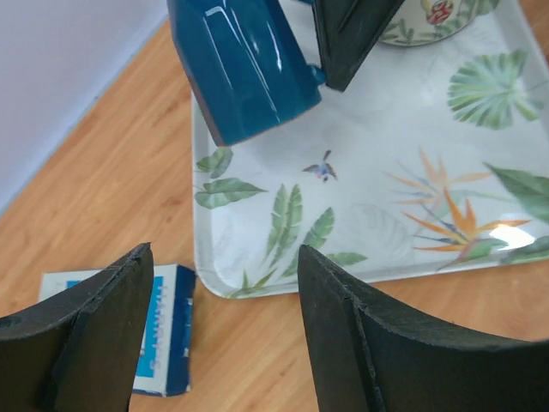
**Relative to the TCP, is the tray at (419,178) off to the right? Answer yes or no.**
Yes

**Relative to the TCP, is the blue-white box at (161,371) off to the right? Answer yes or no.**
No

**Relative to the TCP, is the mug at (255,81) off to the right? Answer yes or no.**
Yes

**how far till the fingertips are even with the tray at (419,178)
No need to be exact.**
130 mm

**How far is it, along the gripper's heading, from the fingertips to the mug at (255,81)? No need to be exact.**
118 mm

**What advance is still needed to bring the fingertips level with the blue-white box at (161,371)? No need to be exact.**
12 mm

